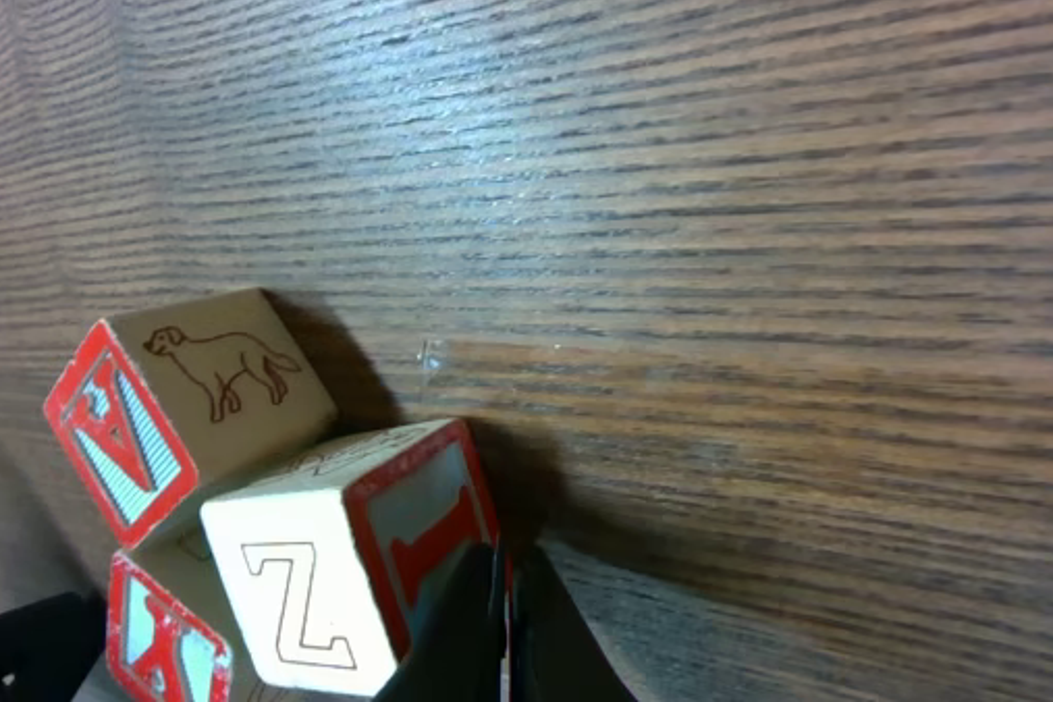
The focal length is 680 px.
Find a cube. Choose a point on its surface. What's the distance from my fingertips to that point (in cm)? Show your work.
Where the fingertips would meet: pixel (505, 573), depth ≈ 9.5 cm
Cube: pixel (339, 534), depth ≈ 8.4 cm
Ahead = object depth − fingertip depth = 8.4 − 9.5 = -1.1 cm
Right of the fingertips ≈ -2.1 cm
Down from the fingertips ≈ -0.9 cm
Distance = √(ahead² + right² + down²) = √((-1.1)² + (-2.1)² + (-0.9)²) = 2.5 cm
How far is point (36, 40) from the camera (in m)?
0.14
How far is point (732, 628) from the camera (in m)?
0.09
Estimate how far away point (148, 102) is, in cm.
13.0
